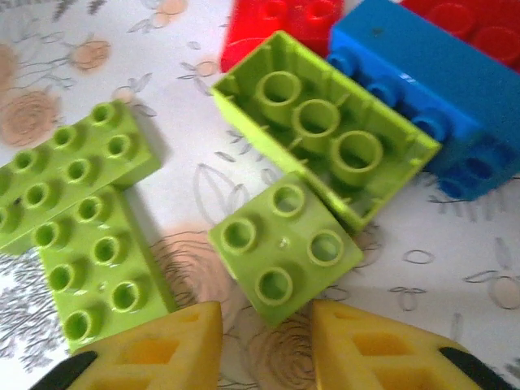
Q1. Which lateral direction increases the gripper's distance from the blue brick located at <453, 91>?
A1. left

Q2. Does a leftward translation of the gripper move it toward the red lego located at <307, 19>? (yes/no)
A2. no

Q3. Someone wants to drag the green lego located at <282, 245> to the blue brick located at <453, 91>. Do they drag it right or left in the picture?
A3. right

Q4. Looking at the picture, is the red lego located at <307, 19> down or up from the green lego located at <282, 245>? Just say which.
A4. up

Q5. In the picture, does the path from the red lego located at <307, 19> to the blue brick located at <453, 91> go down or up?
A5. down

